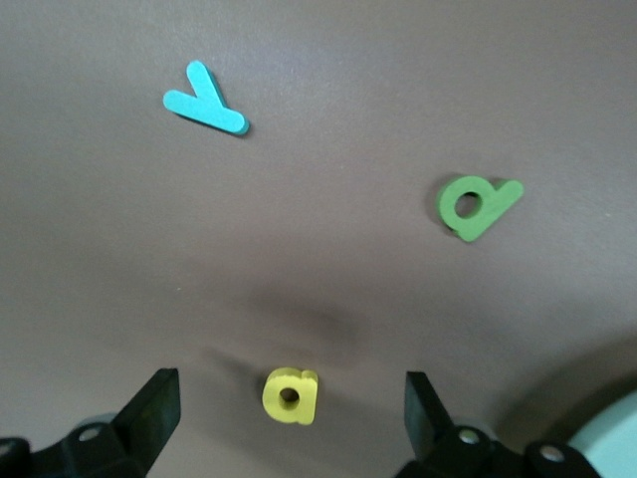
To bring the yellow round-bowled letter at column 291, row 395 into the middle of the view after focusing on the dark green letter at column 477, row 207, should I tell the operator to pan right or left?
Answer:
left
For someone standing opposite the camera and facing it, is the dark green letter at column 477, row 207 to their left or right of the yellow round-bowled letter at column 291, row 395?
Answer:
left
